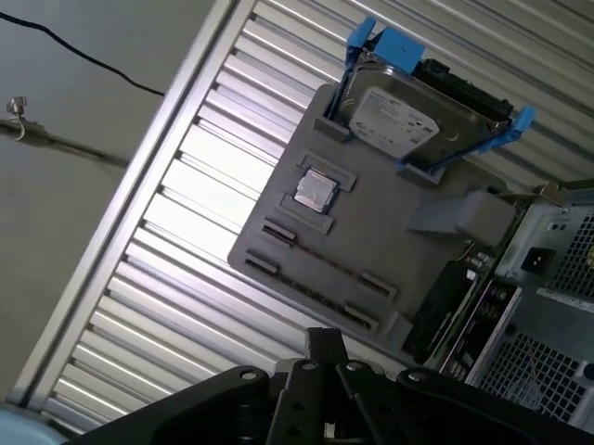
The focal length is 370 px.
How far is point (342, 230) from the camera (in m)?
0.363
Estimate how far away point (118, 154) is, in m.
1.121
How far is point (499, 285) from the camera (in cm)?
34.8
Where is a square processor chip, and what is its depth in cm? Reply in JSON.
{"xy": [316, 189], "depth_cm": 35.2}
